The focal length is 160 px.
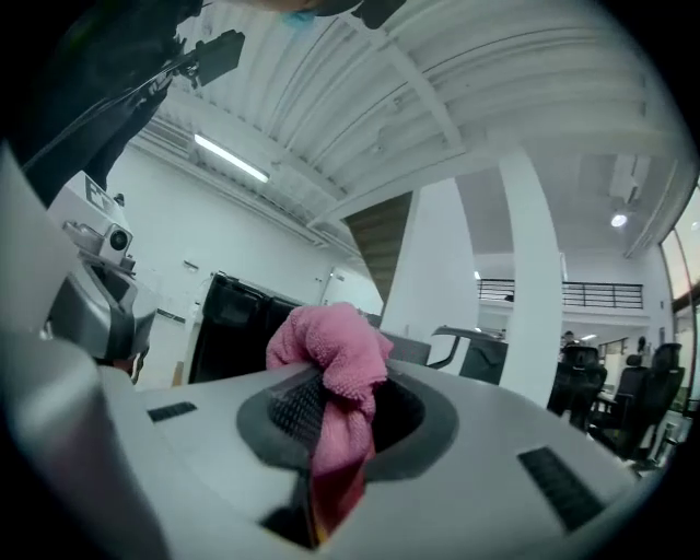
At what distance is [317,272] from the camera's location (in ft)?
13.064

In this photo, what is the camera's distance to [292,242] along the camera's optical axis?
3.581 m

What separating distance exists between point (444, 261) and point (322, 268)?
2.839 metres

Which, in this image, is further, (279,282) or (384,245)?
(279,282)

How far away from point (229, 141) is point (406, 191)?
8.591 feet

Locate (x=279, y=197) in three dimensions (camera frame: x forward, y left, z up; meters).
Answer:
(2.965, 1.343, 1.559)

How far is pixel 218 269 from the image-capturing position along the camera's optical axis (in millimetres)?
2667

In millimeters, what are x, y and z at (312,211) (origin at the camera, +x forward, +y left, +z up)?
(2967, 659, 1215)

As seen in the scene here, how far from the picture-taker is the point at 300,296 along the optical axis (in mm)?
3727

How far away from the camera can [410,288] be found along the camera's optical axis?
1.384 m

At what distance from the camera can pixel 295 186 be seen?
2.516m

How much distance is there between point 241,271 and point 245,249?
0.446m

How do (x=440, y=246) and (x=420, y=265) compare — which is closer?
(x=420, y=265)

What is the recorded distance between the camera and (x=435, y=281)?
5.630 feet

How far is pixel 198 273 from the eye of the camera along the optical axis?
2.436 meters

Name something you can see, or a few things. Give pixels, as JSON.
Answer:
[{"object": "pink microfibre cloth", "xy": [330, 348]}]

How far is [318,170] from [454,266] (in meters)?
2.370

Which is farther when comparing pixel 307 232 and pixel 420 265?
pixel 307 232
